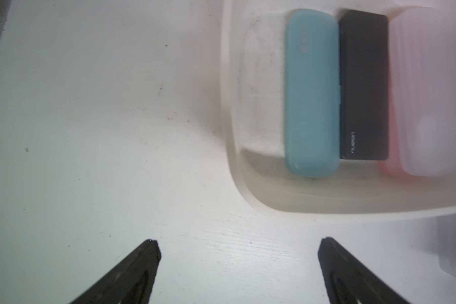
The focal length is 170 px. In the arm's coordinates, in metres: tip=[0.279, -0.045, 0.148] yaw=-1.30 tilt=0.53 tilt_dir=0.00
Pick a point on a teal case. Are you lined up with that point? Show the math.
Teal case: at (311, 34)
Going straight down, the gripper lands at: (225, 194)
Gap right in the image ≈ 0.123 m
Gap up in the image ≈ 0.210 m
Image right, in the arm's axes = (cos(yaw), sin(yaw)) = (cos(-1.30), sin(-1.30)) = (0.267, -0.964)
Image up, in the arm's axes = (-sin(yaw), cos(yaw)) = (0.964, 0.267)
Move = gap right × image right + gap up × image up = 0.123 × (0.267, -0.964) + 0.210 × (0.964, 0.267) = (0.235, -0.063) m
New position = tip + move = (0.279, -0.045) + (0.235, -0.063) = (0.514, -0.108) m
Length of the move = √(0.235² + (-0.063)²) = 0.243 m
Lined up (within 0.02 m)? 0.243 ≥ 0.02, so no
